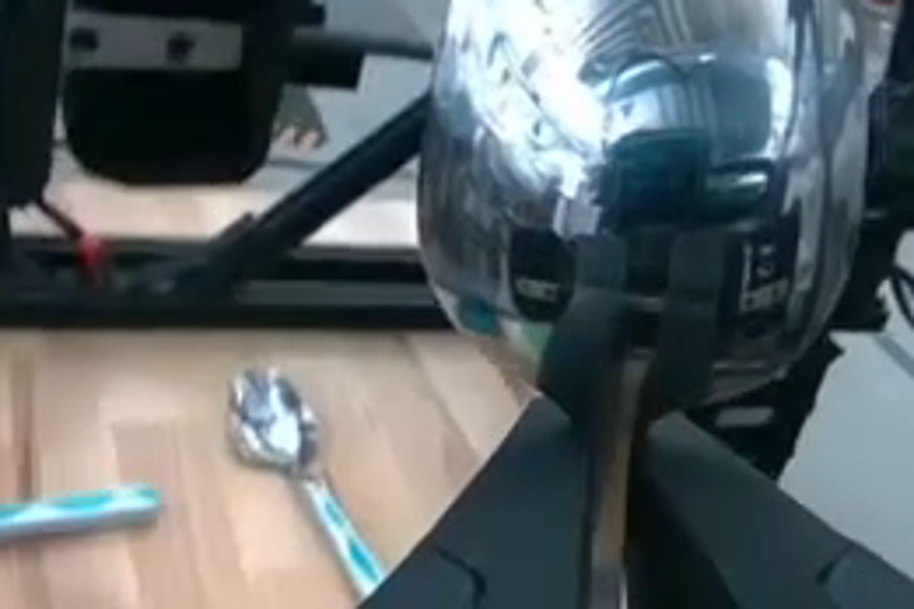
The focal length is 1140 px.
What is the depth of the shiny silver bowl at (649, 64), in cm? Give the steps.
Actual size ≈ 3.7 cm
Edges: (434, 73), (866, 121)
Size in pixels = √((866 - 434)² + (121 - 73)²) = 435 px
Depth = focal length · actual size / size in pixels = 1140 · 3.7 / 435 = 9.7 cm
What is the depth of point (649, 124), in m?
0.091
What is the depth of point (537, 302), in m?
0.097
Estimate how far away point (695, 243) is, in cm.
9.0
